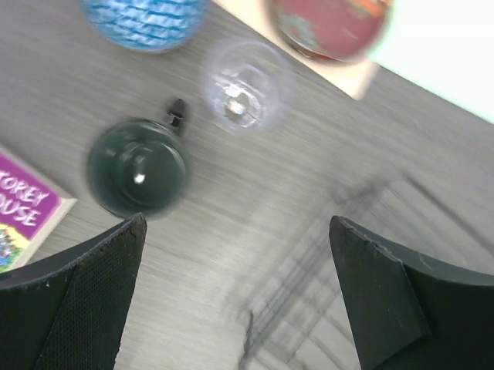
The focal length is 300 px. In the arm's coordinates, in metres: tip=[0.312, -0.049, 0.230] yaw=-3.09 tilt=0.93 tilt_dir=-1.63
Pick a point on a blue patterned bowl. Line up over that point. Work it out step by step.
Blue patterned bowl: pixel (137, 25)
Where the gripper would land: (214, 210)
Error right in the image ~ -0.081 m
Error up in the image ~ 0.183 m
Image right, in the arm's axes = (cos(yaw), sin(yaw)) = (cos(-3.09), sin(-3.09)) = (-0.999, -0.052)
Image up, in the arm's axes = (-sin(yaw), cos(yaw)) = (0.052, -0.999)
Move = error right * image right + error up * image up = -0.081 * (-0.999, -0.052) + 0.183 * (0.052, -0.999) = (0.090, -0.179) m
New position = tip + move = (0.312, -0.049) + (0.090, -0.179) = (0.402, -0.228) m
Distance to move = sqrt(0.090**2 + (-0.179)**2) = 0.200 m
Already lined up (within 0.02 m)? 0.200 >= 0.02, so no
